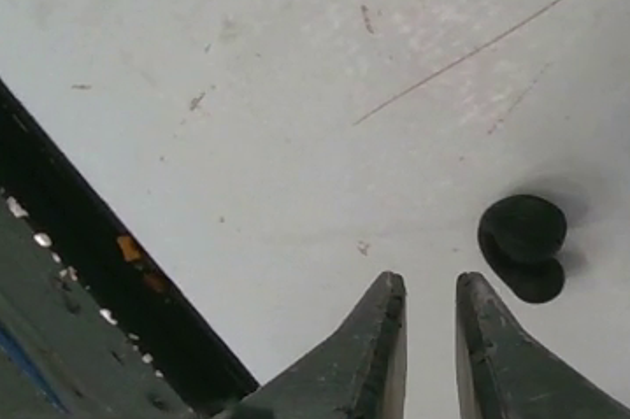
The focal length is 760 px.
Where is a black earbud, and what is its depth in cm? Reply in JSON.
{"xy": [525, 225], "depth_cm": 17.5}
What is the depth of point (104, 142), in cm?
22.1
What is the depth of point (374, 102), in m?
0.181
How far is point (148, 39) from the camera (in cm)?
19.7
